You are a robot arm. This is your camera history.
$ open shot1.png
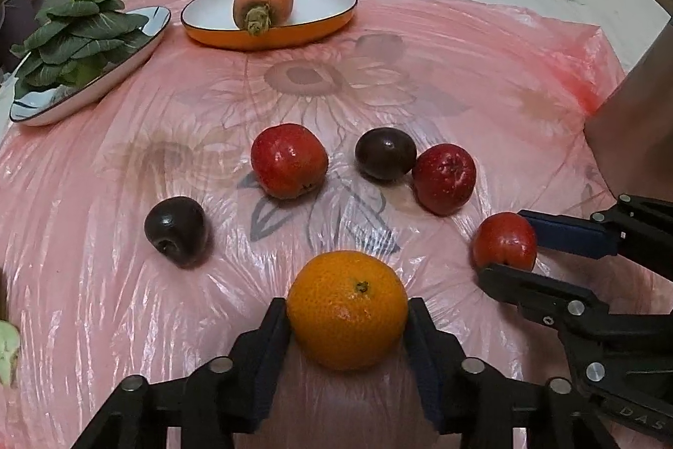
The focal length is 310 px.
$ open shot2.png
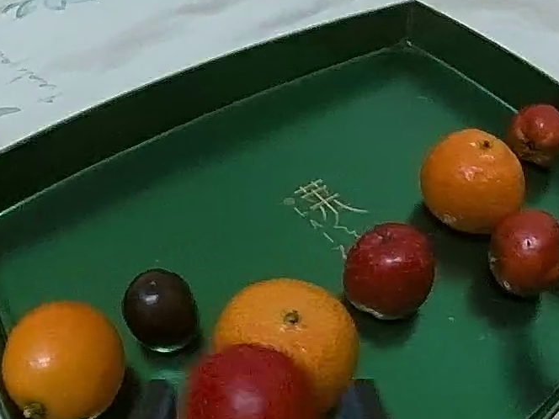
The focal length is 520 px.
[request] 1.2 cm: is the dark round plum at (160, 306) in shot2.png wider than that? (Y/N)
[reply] Y
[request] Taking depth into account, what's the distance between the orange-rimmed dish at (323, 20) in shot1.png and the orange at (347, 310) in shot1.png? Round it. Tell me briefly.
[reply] The distance is about 22 cm.
